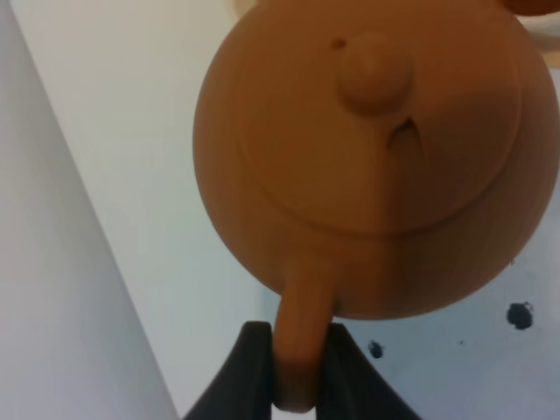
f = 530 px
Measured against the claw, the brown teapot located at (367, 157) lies right.
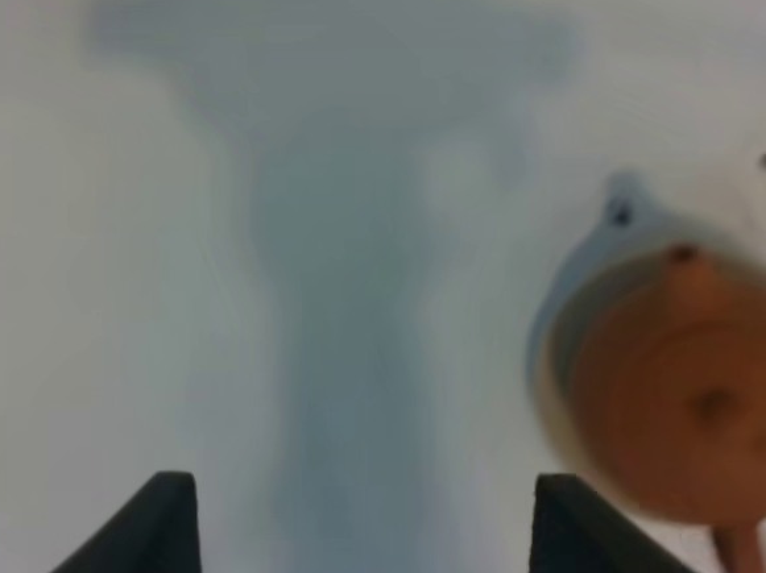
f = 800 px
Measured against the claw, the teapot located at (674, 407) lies right.
